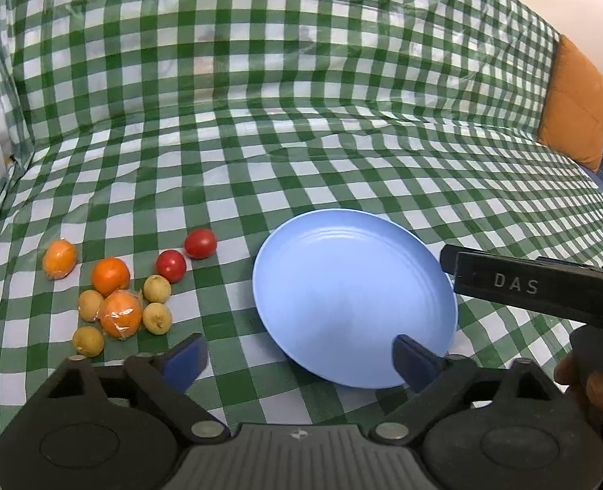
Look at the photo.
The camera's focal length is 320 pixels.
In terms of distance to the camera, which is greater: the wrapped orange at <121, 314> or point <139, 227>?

point <139, 227>

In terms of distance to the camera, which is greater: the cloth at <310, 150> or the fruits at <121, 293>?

the cloth

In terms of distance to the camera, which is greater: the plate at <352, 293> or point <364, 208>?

point <364, 208>

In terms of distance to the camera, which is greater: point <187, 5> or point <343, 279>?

point <187, 5>

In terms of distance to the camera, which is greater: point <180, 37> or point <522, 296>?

point <180, 37>

